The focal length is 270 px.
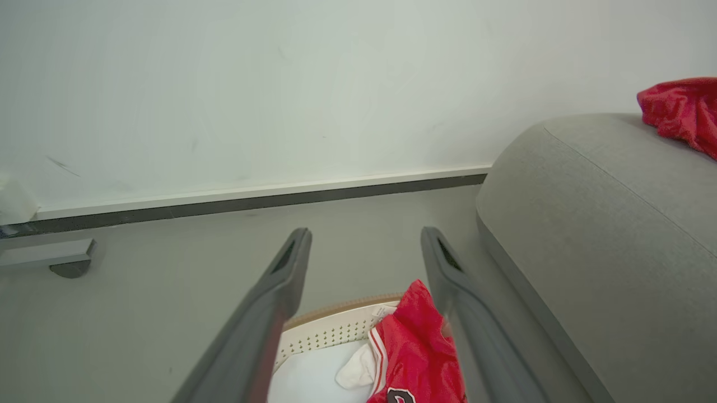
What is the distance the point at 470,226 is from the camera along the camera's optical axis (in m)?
0.745

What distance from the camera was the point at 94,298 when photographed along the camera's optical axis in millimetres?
517

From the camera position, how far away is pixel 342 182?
2.418ft

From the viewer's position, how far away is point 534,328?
53.9 centimetres

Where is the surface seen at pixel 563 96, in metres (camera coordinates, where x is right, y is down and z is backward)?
(0.565, -0.323, -0.734)

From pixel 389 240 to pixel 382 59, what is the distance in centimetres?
41.0

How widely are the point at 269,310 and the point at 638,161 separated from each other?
1.759ft

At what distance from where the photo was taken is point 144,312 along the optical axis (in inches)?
20.00

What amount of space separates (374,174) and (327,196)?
14.4cm

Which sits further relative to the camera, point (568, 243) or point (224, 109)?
point (224, 109)

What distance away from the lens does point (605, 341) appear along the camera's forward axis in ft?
1.220

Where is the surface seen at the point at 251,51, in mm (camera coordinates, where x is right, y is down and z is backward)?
(-197, -297, -494)

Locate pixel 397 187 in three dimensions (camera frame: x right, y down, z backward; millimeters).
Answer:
(116, -76, -812)

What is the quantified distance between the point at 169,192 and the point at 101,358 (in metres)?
0.356

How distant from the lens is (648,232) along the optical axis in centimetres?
32.9

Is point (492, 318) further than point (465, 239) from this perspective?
No

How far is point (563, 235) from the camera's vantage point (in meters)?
0.424

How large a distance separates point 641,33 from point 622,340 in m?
0.800

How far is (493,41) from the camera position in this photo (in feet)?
1.927

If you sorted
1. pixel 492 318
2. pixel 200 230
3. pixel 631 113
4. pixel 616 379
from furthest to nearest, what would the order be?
pixel 200 230
pixel 631 113
pixel 616 379
pixel 492 318

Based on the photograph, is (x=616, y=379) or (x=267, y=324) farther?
(x=616, y=379)

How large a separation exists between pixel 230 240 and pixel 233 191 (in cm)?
12.0

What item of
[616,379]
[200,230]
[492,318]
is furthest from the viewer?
[200,230]
